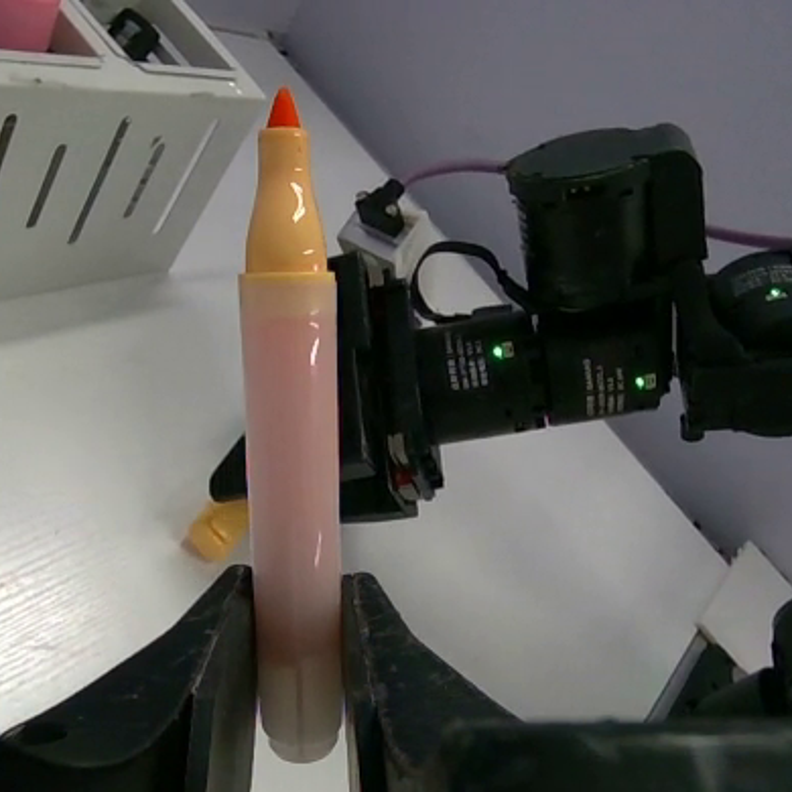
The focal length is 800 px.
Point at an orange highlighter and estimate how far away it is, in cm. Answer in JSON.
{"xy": [289, 285], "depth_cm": 10.9}
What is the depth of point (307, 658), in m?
0.123
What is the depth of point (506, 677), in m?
0.456
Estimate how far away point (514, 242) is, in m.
0.780
